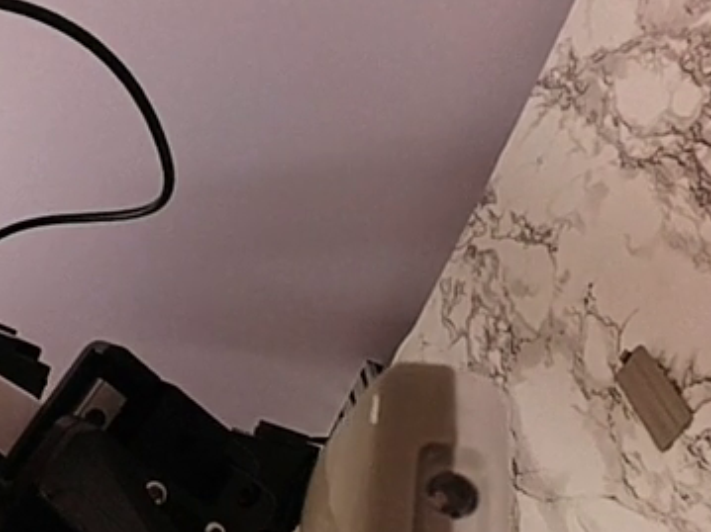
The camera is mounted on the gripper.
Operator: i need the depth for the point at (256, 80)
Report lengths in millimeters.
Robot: 650 mm
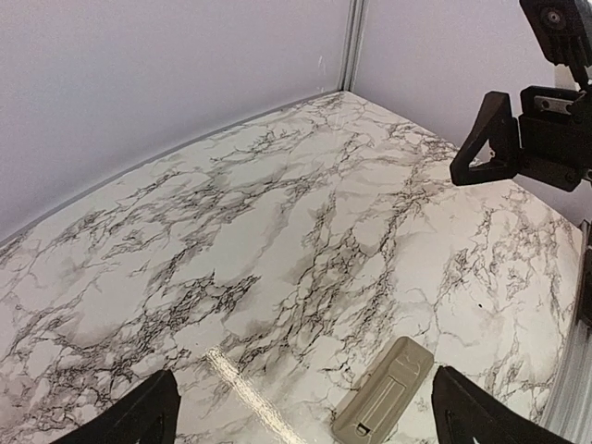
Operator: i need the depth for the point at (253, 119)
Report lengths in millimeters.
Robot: 639 mm
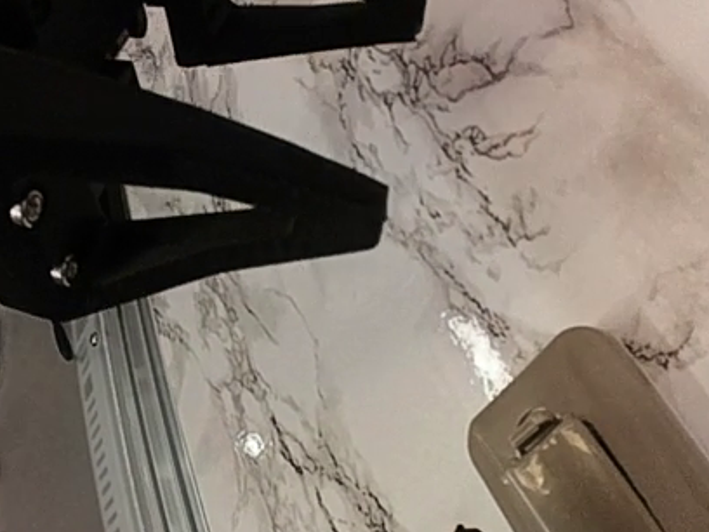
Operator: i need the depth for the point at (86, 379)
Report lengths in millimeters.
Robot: 407 mm
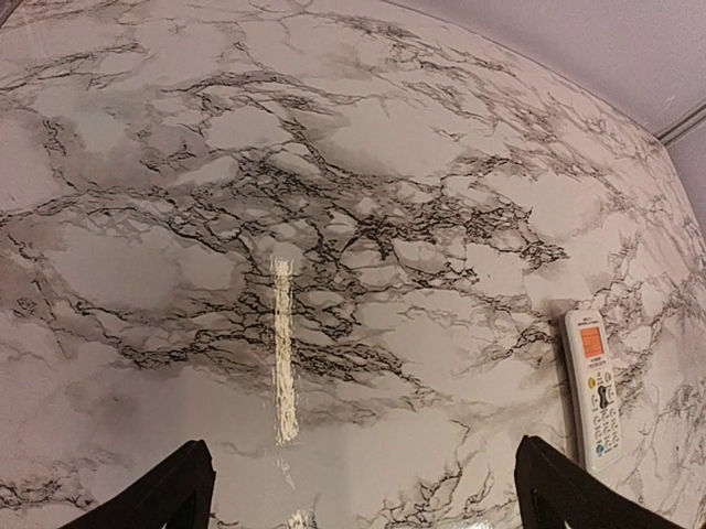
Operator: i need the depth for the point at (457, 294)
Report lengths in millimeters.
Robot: 246 mm
